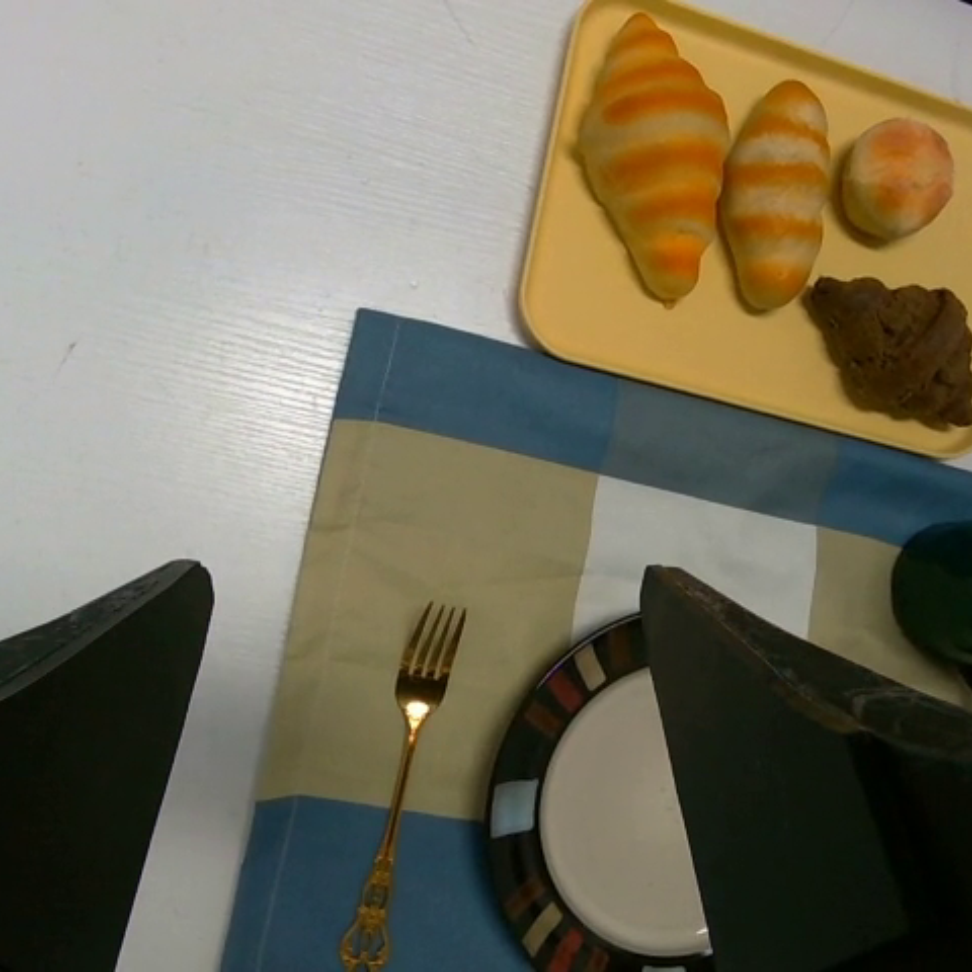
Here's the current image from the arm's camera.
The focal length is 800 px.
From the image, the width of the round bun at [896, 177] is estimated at 62 millimetres.
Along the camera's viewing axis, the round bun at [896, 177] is 450 millimetres out.
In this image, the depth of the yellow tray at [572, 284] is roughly 445 millimetres.
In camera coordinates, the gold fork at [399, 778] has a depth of 414 millimetres.
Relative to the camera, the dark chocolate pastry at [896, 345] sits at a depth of 444 millimetres.
